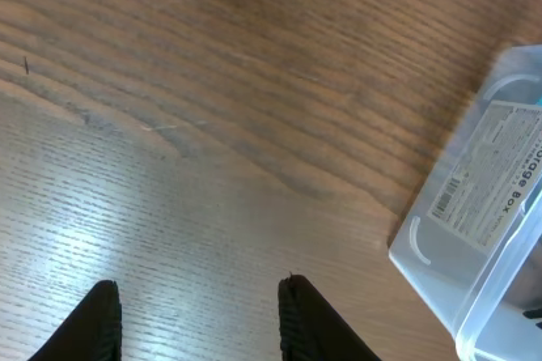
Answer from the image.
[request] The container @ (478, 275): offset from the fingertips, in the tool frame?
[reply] Right: 128 mm, down: 76 mm, forward: 89 mm.
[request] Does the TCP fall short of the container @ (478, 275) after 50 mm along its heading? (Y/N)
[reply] Y.
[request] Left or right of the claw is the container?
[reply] right
